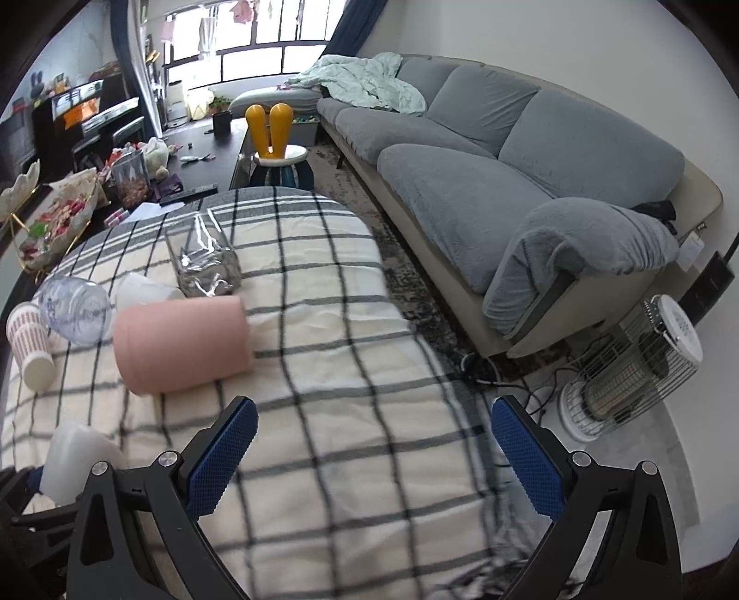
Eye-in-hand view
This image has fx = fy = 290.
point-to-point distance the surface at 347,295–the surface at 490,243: 16 inches
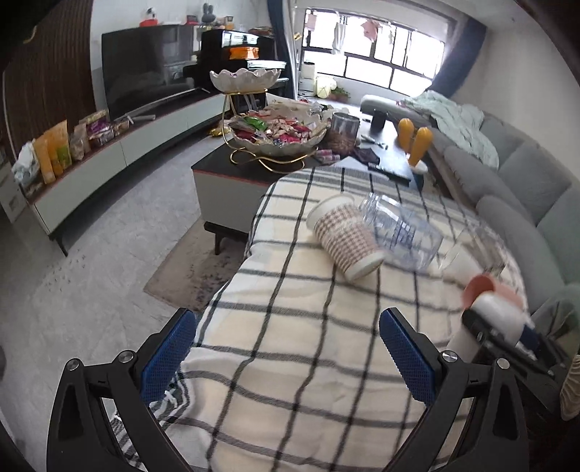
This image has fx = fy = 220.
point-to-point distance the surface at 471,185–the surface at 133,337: 69 inches
